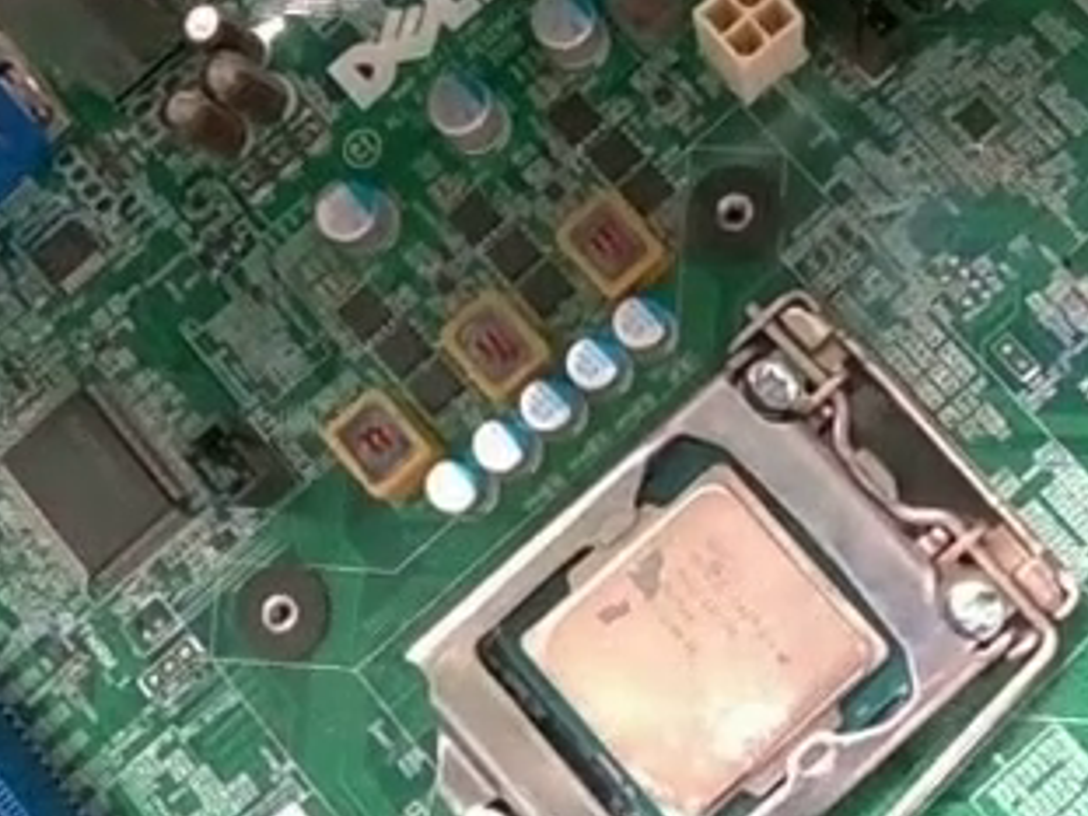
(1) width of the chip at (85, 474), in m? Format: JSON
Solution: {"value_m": 0.015}
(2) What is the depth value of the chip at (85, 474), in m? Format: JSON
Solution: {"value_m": 0.172}
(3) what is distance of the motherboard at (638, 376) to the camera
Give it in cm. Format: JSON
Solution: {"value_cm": 16.8}
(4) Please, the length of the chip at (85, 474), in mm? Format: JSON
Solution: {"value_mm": 21}
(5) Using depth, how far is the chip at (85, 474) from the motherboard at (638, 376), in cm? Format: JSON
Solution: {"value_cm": 7.0}
